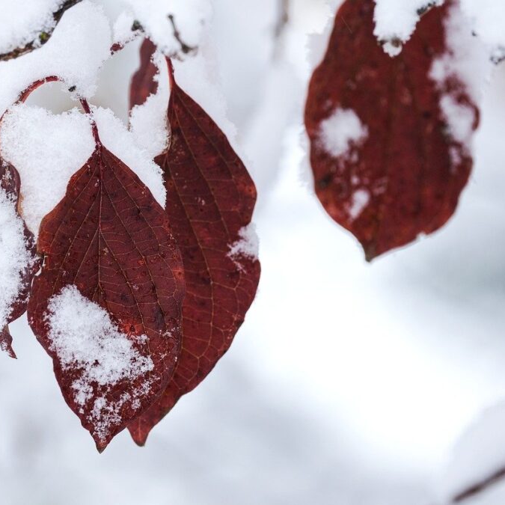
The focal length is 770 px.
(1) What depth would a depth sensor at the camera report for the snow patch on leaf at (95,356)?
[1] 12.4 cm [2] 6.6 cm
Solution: [1] 12.4 cm
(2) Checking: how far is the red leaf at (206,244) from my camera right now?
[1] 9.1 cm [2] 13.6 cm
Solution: [2] 13.6 cm
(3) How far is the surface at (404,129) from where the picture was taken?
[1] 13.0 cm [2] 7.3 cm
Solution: [1] 13.0 cm
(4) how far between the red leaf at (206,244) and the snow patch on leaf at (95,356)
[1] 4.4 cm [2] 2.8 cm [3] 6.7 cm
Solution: [2] 2.8 cm
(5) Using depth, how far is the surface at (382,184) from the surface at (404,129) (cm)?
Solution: 1.0 cm
